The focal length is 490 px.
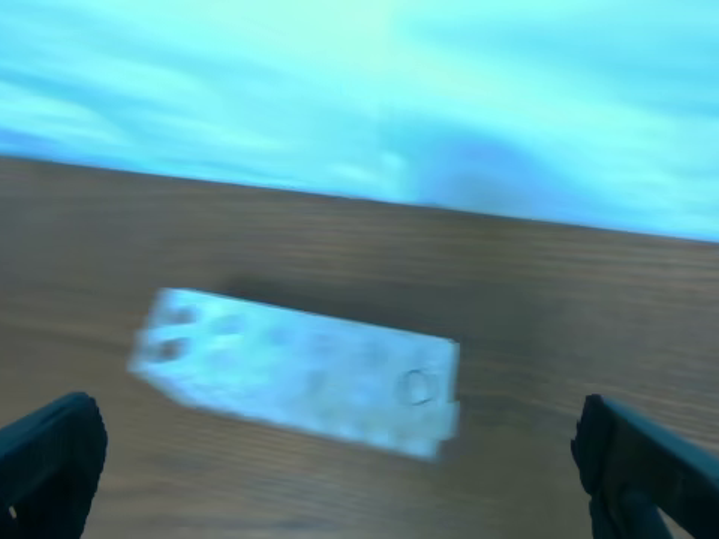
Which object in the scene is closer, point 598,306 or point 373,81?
point 373,81

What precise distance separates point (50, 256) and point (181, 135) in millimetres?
164

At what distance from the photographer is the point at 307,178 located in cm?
44.1

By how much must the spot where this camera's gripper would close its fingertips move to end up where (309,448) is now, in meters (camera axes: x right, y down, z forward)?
(-0.032, 0.096, 0.244)

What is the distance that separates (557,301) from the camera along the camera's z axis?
392mm

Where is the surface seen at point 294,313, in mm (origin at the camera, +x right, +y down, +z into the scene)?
(-40, 27, 294)

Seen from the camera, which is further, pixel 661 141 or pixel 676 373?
pixel 676 373

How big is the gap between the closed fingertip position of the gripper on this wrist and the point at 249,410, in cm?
24.7

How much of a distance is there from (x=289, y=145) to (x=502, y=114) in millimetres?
171

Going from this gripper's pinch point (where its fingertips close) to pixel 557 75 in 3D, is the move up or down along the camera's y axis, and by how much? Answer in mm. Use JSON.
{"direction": "up", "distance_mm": 151}

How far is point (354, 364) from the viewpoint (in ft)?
0.923

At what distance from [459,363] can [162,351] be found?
21.0cm

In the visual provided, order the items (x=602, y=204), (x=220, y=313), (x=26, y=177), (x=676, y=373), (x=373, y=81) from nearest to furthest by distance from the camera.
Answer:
(x=220, y=313) → (x=373, y=81) → (x=676, y=373) → (x=602, y=204) → (x=26, y=177)

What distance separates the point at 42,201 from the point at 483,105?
0.415 m

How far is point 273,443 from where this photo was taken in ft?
1.127

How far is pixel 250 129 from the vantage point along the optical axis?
40.0 cm

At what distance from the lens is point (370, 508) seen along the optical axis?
0.321m

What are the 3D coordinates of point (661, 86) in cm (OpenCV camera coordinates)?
(18.3, -11.2, 30.3)

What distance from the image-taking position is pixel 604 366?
365 millimetres

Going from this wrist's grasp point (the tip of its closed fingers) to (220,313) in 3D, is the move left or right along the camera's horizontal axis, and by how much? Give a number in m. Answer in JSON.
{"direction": "left", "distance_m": 0.082}

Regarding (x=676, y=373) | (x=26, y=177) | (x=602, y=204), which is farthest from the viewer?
(x=26, y=177)

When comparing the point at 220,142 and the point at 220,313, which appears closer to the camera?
the point at 220,313

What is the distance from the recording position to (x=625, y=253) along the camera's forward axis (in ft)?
1.350

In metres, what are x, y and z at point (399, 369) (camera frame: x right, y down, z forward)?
(0.022, 0.057, 0.278)

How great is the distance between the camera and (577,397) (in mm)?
354

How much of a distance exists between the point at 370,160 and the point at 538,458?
255 mm

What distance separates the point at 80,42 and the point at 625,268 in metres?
0.456
